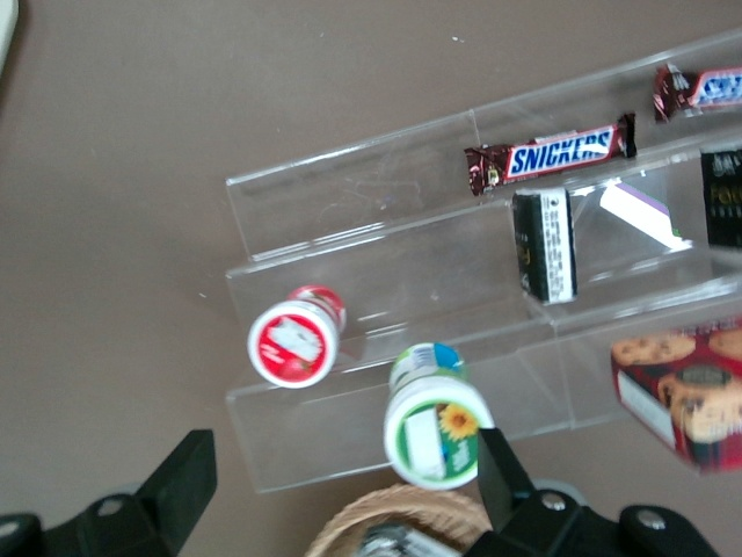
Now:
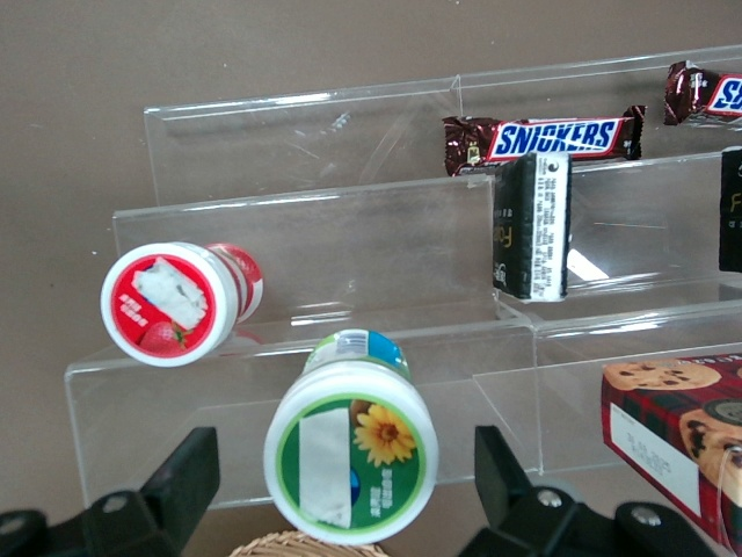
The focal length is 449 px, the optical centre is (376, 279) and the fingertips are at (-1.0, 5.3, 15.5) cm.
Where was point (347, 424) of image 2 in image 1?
[434, 419]
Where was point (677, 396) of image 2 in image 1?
[659, 368]
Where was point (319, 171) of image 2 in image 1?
[369, 207]
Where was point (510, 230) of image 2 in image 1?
[528, 251]
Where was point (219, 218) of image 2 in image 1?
[304, 266]
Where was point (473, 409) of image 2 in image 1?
[519, 385]
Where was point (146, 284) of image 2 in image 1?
[279, 336]
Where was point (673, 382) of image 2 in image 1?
[658, 356]
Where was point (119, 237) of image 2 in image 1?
[233, 290]
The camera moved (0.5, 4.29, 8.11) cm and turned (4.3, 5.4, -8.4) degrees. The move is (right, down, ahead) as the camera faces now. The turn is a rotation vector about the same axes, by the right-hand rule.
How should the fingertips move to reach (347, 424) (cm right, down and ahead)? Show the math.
Same point in image 1: (434, 419)
Lens distortion: small
With the camera's turn undone = (434, 419) rotated by (-4.3, -5.4, 8.4) degrees = (369, 460)
Disparity in y = 460 − 424 = 36 px
Pixels from centre = 460 − 279 = 181 px
Depth = (focal length × move down − pixels from centre × move ahead) / disparity = (449 × 4.29 − 181 × 8.11) / 36 = (1926.21 − 1467.91) / 36 = 458.3 / 36 = 12.7 cm
Right of the camera = (x − centre x) × depth / focal length = (347 − 376) × 12.7 / 449 = -0.8 cm
Down from the camera = (y − centre y) × depth / focal length = (424 − 279) × 12.7 / 449 = 4.1 cm
From the fingertips = (right, down, depth) − fingertips = (-0.8, 4.1, 12.7) − (-1.0, 5.3, 15.5) = (0.2, -1.2, -2.8) cm
Between the fingers? maybe
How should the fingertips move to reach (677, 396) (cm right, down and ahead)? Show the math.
Same point in image 1: (659, 368)
Lens distortion: small
With the camera's turn undone = (659, 368) rotated by (-4.3, -5.4, 8.4) degrees = (591, 434)
Disparity in x = 591 − 677 = -86 px
Pixels from centre = 591 − 376 = 215 px
Depth = (focal length × move right − pixels from centre × move ahead) / disparity = (449 × 0.5 − 215 × 8.11) / (-86) = (224.5 − 1743.65) / (-86) = -1519.15 / (-86) = 17.7 cm
Right of the camera ≈ 12.0 cm
Down from the camera ≈ 4.7 cm
From the fingertips = (right, down, depth) − fingertips = (12.0, 4.7, 17.7) − (-1.0, 5.3, 15.5) = (13.0, -0.6, 2.2) cm
Between the fingers? no
